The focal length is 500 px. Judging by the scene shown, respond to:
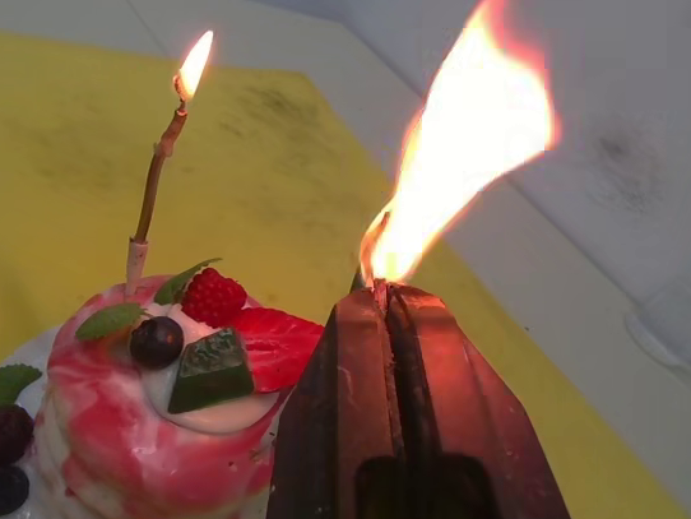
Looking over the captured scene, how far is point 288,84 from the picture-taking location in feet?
1.657

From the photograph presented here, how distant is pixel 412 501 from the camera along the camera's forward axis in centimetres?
6.5

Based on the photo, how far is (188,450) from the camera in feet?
0.447

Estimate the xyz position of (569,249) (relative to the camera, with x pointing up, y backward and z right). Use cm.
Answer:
(1.3, -60.1, 27.1)

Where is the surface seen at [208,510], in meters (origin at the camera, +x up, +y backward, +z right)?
(-0.071, -0.141, -0.039)

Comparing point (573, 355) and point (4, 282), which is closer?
point (4, 282)

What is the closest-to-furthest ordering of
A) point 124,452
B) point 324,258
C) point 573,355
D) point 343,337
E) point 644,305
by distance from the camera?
point 343,337 → point 124,452 → point 324,258 → point 573,355 → point 644,305

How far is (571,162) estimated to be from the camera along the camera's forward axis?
613 mm

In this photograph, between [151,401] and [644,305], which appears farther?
[644,305]

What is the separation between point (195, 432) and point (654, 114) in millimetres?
601

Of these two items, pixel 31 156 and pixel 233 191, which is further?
pixel 233 191

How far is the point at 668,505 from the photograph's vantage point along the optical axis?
1.118 feet

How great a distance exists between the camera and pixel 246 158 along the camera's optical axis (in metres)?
0.377

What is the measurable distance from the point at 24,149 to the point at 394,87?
531 millimetres

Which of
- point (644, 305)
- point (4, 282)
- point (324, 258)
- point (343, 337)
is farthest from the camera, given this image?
point (644, 305)

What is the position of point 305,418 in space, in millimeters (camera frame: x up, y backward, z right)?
(-21, -65, -5)

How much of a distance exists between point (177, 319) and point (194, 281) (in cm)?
1.4

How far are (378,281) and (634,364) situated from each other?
47.6cm

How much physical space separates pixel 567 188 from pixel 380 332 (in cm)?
61.7

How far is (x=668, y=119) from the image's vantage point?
21.20 inches

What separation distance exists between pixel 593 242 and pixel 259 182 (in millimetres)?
442

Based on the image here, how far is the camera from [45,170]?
274 millimetres

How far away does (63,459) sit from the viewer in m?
0.142
